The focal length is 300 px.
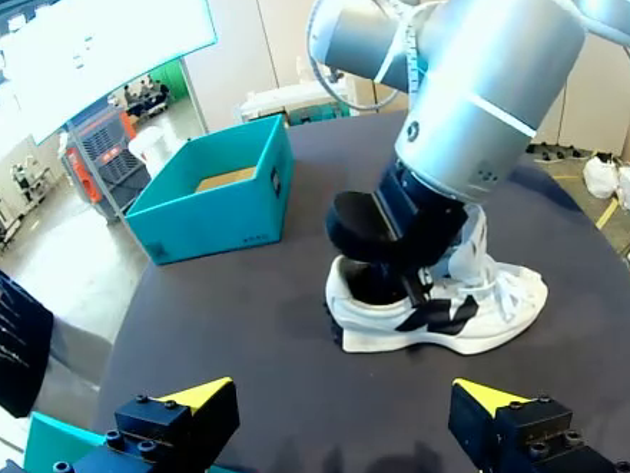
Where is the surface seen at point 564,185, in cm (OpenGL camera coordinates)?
(187.0, 45.5, -170.6)

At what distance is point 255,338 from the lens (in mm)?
416

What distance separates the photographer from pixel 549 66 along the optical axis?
0.439ft

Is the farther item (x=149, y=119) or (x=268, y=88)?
(x=149, y=119)

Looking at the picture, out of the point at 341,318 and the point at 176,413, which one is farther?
the point at 341,318

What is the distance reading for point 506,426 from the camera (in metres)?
0.055

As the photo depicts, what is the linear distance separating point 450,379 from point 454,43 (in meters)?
0.343

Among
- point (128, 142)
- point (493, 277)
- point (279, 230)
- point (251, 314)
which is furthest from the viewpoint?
point (128, 142)

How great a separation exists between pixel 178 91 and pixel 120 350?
22.734 feet

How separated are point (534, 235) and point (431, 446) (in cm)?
40.4

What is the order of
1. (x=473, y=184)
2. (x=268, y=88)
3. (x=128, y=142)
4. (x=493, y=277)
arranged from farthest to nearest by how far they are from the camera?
1. (x=128, y=142)
2. (x=268, y=88)
3. (x=493, y=277)
4. (x=473, y=184)

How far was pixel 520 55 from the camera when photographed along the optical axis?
0.138 meters

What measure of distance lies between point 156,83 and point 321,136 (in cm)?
666.2

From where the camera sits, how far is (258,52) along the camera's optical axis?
2.168m

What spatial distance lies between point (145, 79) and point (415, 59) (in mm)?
7273

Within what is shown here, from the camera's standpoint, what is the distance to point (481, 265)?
0.287m

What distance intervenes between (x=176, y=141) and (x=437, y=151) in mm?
4735

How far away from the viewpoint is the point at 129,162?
8.953 feet

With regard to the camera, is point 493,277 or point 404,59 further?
point 493,277

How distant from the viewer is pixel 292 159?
0.822 metres

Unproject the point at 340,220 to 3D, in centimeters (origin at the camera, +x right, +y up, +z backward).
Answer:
(2.1, 1.4, -25.3)

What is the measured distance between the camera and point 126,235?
2.584 m

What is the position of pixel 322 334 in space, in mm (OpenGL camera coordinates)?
(10, -133, -397)
